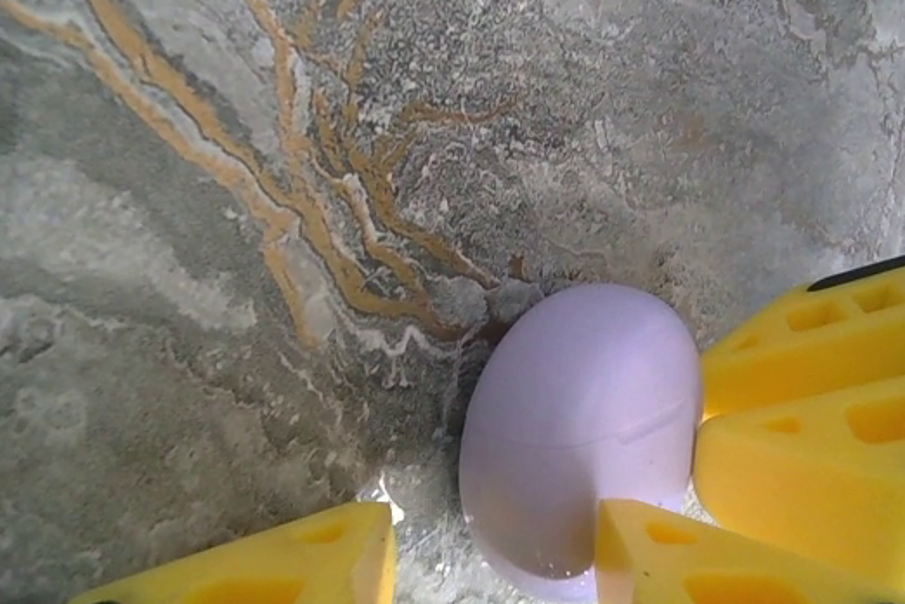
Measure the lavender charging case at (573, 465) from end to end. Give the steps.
True size ≈ 4.8 cm
Endpoints: (553, 601), (602, 284)
Size in the image = √((602 − 553)² + (601 − 284)²) = 321 px
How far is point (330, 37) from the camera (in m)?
0.081
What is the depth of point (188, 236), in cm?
7.3
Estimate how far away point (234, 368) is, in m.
0.079
